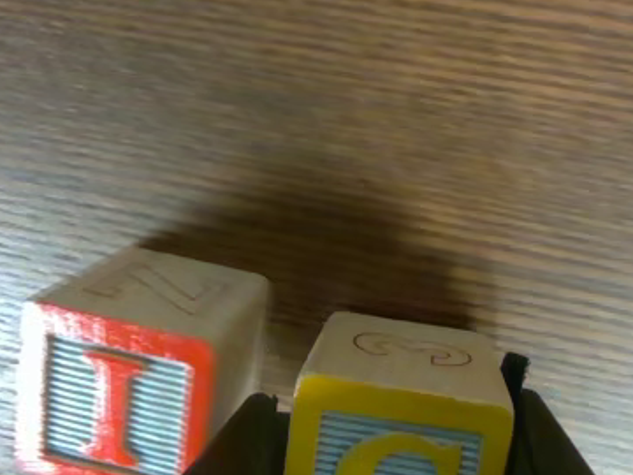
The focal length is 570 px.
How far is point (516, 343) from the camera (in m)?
0.107
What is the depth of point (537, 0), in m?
0.094
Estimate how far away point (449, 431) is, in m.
0.074
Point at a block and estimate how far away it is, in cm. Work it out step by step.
Location: (401, 421)
Endpoints: (290, 421), (508, 446)
Apparent size = √((508 − 290)² + (446 − 421)²) = 219 px
Physical size ≈ 2.9 cm
Distance from the camera = focal length × physical size / apparent size = 570 × 2.9 / 219 = 7.5 cm
